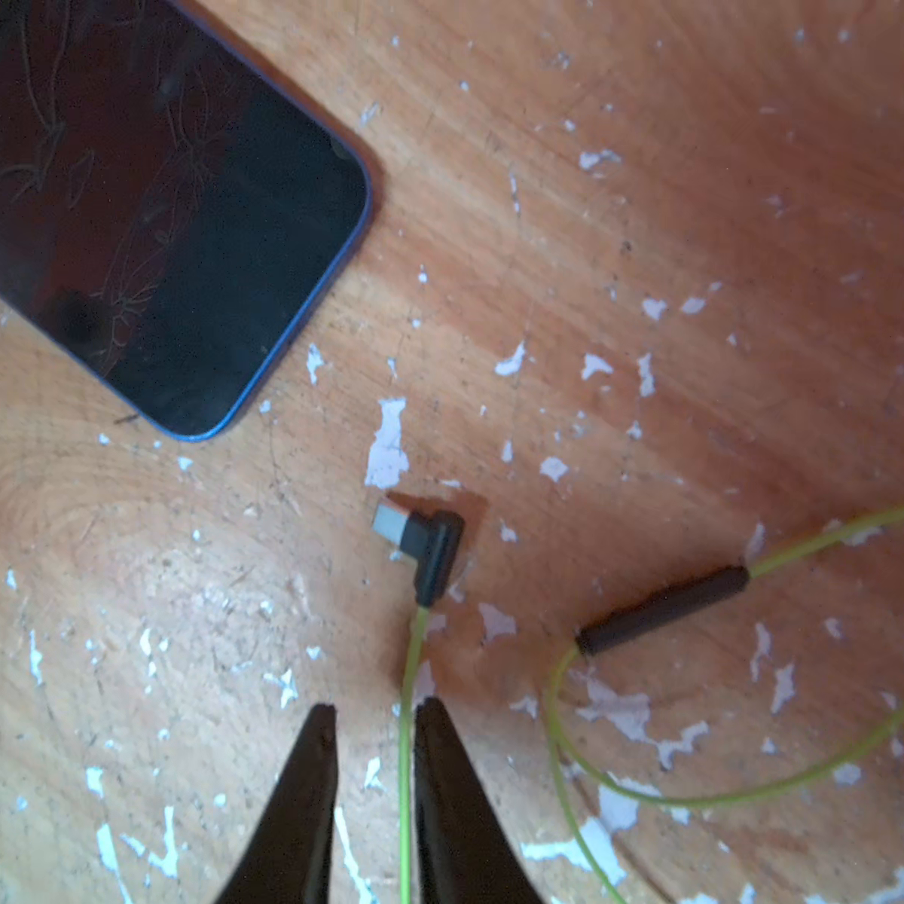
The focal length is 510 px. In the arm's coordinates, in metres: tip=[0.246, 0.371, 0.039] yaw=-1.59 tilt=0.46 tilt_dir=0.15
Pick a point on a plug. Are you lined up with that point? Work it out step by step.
Plug: at (426, 535)
Where the gripper would land: (390, 675)
Error right in the image ≈ 0.007 m
Error up in the image ≈ 0.032 m
Image right, in the arm's axes = (cos(yaw), sin(yaw)) = (cos(-1.59), sin(-1.59)) = (-0.019, -1.000)
Image up, in the arm's axes = (-sin(yaw), cos(yaw)) = (1.000, -0.019)
Move = error right × image right + error up × image up = 0.007 × (-0.019, -1.000) + 0.032 × (1.000, -0.019) = (0.032, -0.008) m
Goal = tip + move = (0.246, 0.371) + (0.032, -0.008) = (0.278, 0.363) m
Length of the move = √(0.032² + (-0.008)²) = 0.033 m
Lined up (within 0.02 m)? 0.033 ≥ 0.02, so no
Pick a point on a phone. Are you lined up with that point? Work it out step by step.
Phone: at (155, 202)
Where the gripper would land: (390, 675)
Error right in the image ≈ -0.054 m
Error up in the image ≈ 0.101 m
Image right, in the arm's axes = (cos(yaw), sin(yaw)) = (cos(-1.59), sin(-1.59)) = (-0.019, -1.000)
Image up, in the arm's axes = (-sin(yaw), cos(yaw)) = (1.000, -0.019)
Move = error right × image right + error up × image up = -0.054 × (-0.019, -1.000) + 0.101 × (1.000, -0.019) = (0.102, 0.052) m
Goal = tip + move = (0.246, 0.371) + (0.102, 0.052) = (0.348, 0.423) m
Length of the move = √(0.102² + 0.052²) = 0.114 m
Lined up (within 0.02 m)? 0.114 ≥ 0.02, so no
